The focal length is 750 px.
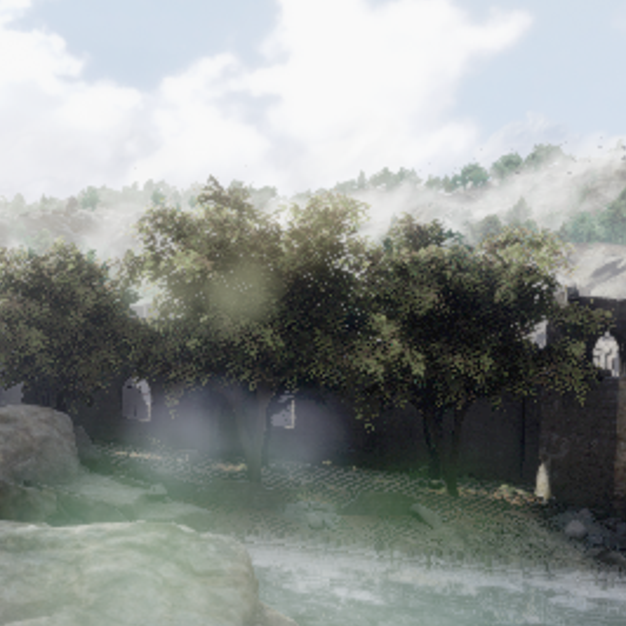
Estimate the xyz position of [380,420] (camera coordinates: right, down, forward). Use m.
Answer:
(3.62, 6.51, 44.60)

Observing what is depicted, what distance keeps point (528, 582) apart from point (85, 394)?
18.3m

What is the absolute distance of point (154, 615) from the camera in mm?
13058

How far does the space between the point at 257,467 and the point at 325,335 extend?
5.83m

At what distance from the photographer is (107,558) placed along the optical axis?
44.4ft

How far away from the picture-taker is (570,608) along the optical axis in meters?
24.0

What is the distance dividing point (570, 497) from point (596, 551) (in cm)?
627

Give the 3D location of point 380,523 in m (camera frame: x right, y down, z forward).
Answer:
(2.33, 8.01, 28.22)

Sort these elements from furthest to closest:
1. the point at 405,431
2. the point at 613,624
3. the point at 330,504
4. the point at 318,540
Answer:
the point at 405,431 > the point at 330,504 > the point at 318,540 > the point at 613,624

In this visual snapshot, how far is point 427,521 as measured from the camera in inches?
1134

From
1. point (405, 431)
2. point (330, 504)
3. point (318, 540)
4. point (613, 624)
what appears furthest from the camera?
point (405, 431)

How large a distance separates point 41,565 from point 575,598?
17864mm

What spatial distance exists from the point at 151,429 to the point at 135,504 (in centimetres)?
1924

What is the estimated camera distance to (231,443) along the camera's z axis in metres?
42.5

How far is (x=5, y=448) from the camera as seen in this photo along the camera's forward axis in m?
21.6

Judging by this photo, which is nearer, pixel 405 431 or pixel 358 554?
pixel 358 554

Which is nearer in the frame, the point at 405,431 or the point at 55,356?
the point at 55,356

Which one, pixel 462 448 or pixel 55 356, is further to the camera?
pixel 462 448

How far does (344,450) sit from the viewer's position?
43200 millimetres

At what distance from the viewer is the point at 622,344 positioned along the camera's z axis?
39217 mm

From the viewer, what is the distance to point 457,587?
23987 millimetres

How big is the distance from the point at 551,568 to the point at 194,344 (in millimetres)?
15283

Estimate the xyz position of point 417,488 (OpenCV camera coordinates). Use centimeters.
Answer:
(443, 799, 3396)
